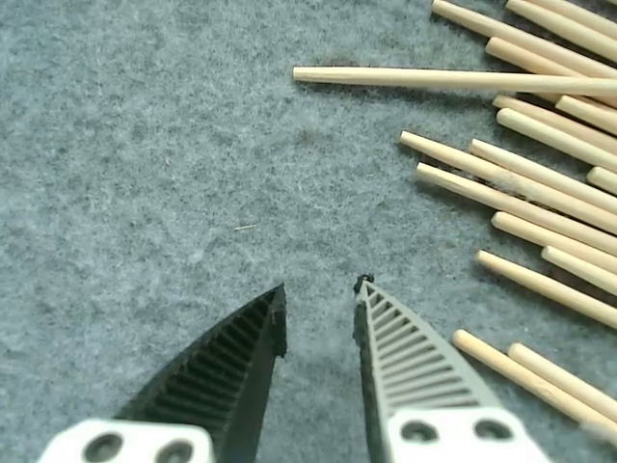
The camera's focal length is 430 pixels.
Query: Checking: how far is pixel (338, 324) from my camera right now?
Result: 14.0 centimeters
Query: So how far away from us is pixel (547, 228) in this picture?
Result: 13.8 centimeters
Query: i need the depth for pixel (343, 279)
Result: 14.2 centimeters
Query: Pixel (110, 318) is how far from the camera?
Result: 14.4 centimeters
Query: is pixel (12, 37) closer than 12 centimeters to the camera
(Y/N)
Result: N
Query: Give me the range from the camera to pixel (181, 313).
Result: 14.3 centimeters
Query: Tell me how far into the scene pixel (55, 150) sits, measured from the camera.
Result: 15.5 centimeters
